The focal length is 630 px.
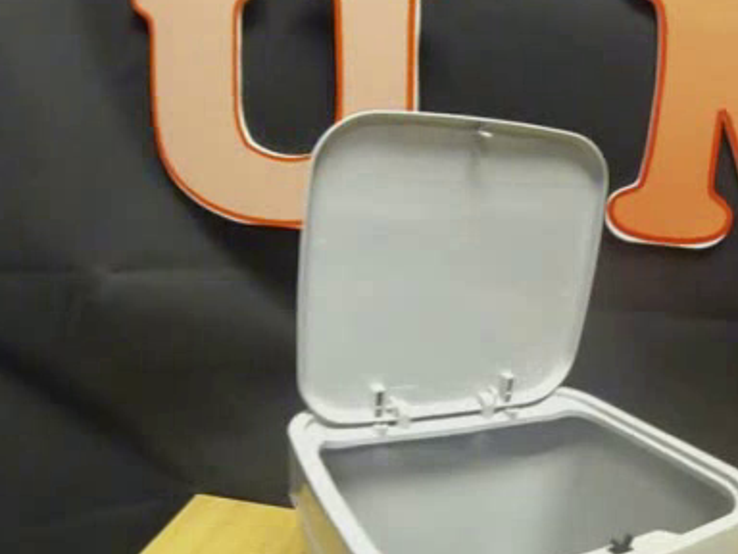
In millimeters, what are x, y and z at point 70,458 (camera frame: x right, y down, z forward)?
(-395, 255, 703)

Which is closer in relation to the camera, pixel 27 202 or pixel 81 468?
pixel 27 202

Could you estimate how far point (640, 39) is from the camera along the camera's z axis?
48.1cm

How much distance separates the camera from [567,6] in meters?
0.486

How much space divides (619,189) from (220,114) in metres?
0.390

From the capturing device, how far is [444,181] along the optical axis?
14.58 inches

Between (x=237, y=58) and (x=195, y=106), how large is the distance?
0.069 metres

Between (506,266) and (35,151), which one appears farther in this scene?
(35,151)

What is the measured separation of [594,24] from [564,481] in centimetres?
44.8

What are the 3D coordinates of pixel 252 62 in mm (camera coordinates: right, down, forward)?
(-115, -239, 562)

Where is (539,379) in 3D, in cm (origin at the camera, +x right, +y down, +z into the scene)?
(12.5, 8.5, 43.5)

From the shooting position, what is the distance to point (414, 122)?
0.349 metres

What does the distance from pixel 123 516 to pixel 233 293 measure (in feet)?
1.356

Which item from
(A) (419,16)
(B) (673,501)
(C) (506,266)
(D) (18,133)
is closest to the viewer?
(B) (673,501)

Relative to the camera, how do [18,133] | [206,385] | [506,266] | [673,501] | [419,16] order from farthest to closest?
[206,385] > [18,133] > [419,16] > [506,266] > [673,501]

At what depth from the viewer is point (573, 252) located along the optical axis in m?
0.416

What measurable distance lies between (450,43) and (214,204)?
292 millimetres

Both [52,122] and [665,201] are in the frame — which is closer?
[665,201]

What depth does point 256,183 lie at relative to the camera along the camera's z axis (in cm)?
59.6

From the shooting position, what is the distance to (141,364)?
67.8cm

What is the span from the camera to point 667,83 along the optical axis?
483 mm

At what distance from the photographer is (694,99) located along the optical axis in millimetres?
481

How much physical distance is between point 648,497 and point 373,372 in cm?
20.5
